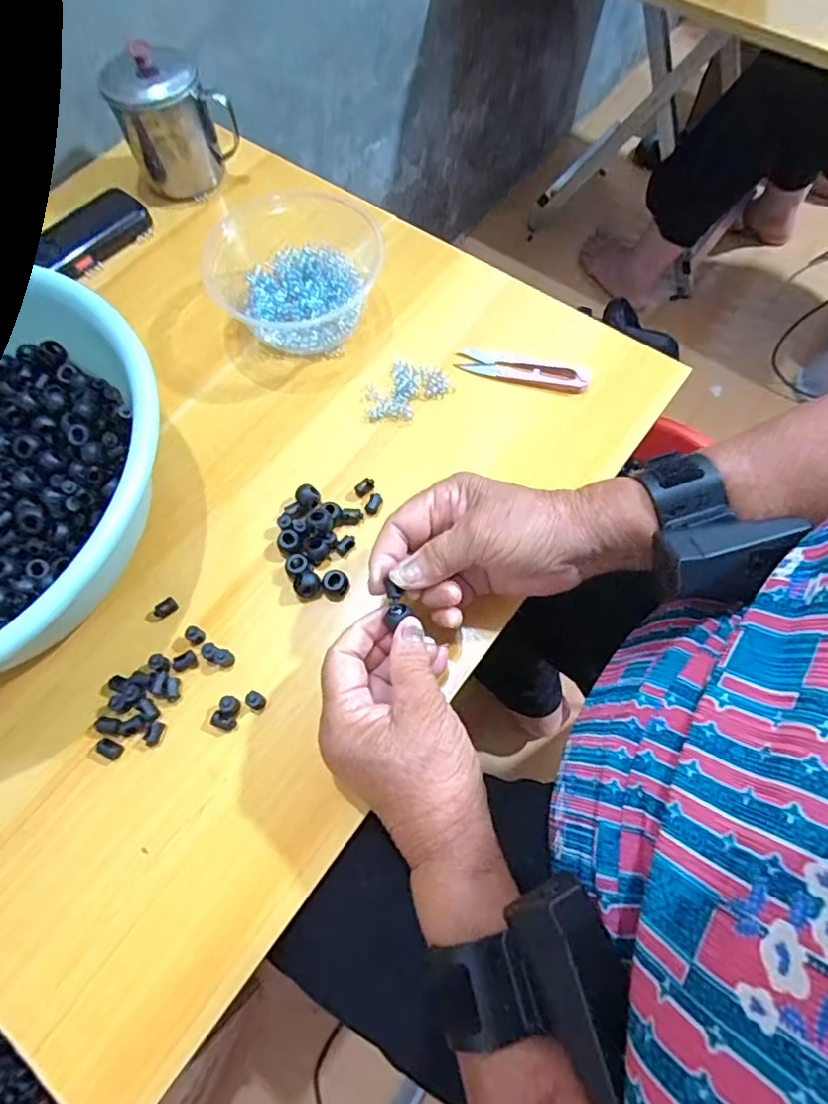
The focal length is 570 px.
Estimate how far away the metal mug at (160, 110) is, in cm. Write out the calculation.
Opposite edges: (134, 40), (213, 192)
True size ≈ 15.0 cm
Size in the image = √((213 − 134)² + (192 − 40)²) = 171 px
Depth = focal length × true size / size in the image = 570 × 15.0 / 171 = 50.0 cm
